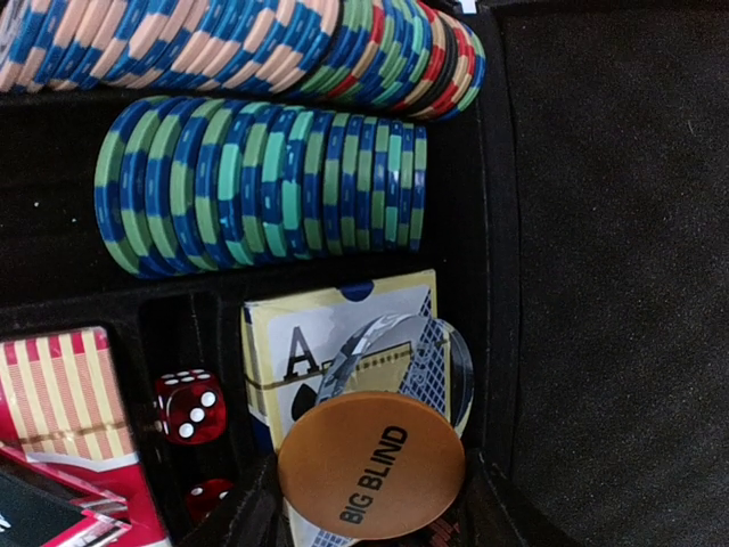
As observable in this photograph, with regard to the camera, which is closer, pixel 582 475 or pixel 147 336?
pixel 147 336

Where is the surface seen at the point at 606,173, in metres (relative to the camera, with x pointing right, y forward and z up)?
(0.085, 0.116, 0.034)

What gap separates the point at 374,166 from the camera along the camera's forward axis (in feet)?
0.309

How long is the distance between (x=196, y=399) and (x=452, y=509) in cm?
11.2

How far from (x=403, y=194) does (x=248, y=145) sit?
0.141 ft

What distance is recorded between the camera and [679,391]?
4.35 inches

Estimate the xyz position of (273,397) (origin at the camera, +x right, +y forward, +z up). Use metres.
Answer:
(-0.023, 0.092, -0.032)

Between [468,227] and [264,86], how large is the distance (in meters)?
0.077

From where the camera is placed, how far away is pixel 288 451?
8.8cm

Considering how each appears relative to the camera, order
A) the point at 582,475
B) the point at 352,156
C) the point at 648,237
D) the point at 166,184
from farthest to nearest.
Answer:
the point at 582,475, the point at 648,237, the point at 352,156, the point at 166,184

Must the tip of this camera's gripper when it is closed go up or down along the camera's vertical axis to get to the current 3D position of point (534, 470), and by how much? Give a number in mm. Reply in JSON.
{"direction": "down", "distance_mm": 34}

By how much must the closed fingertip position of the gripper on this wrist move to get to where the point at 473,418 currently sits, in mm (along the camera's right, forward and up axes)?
(37, 37, -1)

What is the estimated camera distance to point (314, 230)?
8.9 centimetres

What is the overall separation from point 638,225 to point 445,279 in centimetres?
7.3

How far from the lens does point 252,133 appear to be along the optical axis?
0.075 meters

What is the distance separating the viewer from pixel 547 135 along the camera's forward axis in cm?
12.4

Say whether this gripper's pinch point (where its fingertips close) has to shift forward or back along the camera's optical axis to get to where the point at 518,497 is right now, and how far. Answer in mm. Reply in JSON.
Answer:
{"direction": "back", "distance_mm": 26}

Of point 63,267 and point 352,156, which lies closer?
point 63,267

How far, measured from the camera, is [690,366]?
0.108 meters

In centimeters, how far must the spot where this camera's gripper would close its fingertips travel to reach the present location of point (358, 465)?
0.7

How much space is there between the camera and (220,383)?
0.089m

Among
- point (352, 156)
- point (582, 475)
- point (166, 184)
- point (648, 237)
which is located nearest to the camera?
point (166, 184)

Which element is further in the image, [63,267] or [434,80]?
[434,80]

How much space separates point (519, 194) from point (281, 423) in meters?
0.111

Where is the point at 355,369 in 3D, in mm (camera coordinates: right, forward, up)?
(-3, 103, -27)

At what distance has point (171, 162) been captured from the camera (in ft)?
0.212

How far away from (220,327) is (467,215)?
83 mm
